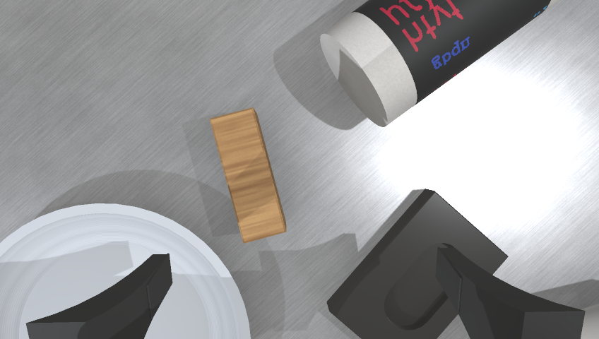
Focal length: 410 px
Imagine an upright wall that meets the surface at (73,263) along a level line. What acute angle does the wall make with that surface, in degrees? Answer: 90
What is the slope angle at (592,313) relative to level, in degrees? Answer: 90
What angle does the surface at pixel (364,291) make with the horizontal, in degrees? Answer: 0
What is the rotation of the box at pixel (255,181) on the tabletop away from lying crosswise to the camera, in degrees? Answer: 75
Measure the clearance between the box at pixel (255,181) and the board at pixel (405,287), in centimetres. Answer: 4.1
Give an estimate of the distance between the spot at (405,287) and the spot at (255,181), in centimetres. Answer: 8.9
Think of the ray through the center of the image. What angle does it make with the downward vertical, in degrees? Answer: 3
